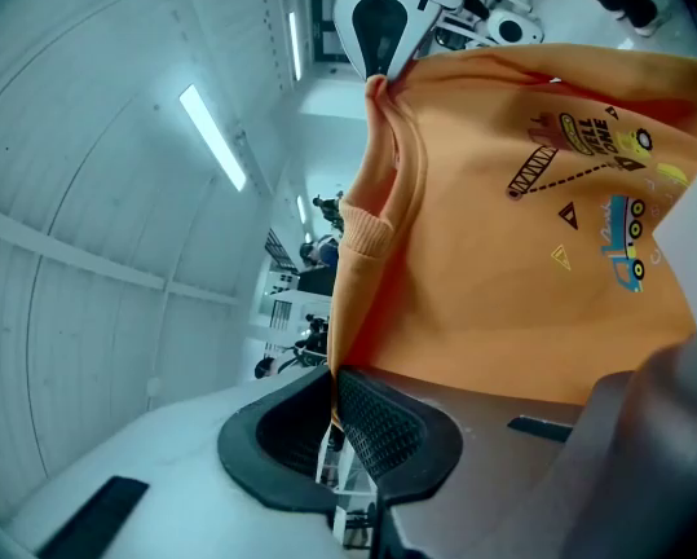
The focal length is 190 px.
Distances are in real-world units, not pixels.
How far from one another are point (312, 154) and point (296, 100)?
1151 millimetres

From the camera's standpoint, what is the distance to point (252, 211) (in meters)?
2.955

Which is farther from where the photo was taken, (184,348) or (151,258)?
(184,348)

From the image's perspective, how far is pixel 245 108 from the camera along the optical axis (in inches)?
75.45

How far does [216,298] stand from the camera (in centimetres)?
210.5

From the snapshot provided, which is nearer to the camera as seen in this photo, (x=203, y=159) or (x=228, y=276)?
(x=203, y=159)

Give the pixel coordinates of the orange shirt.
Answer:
(517, 240)

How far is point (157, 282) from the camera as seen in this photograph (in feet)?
3.822

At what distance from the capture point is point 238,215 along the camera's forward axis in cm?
255.8

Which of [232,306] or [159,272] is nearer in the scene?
[159,272]

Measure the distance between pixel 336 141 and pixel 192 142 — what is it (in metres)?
2.756

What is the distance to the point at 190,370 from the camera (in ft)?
6.153

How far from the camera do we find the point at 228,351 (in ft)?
9.032

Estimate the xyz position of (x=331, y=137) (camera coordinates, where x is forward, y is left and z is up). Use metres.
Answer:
(3.256, 0.276, 2.746)

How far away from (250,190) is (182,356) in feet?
8.470

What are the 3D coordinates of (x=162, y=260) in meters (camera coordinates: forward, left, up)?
(1.344, 1.714, 0.161)

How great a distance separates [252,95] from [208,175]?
1.556 metres

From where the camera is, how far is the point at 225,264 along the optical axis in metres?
2.471
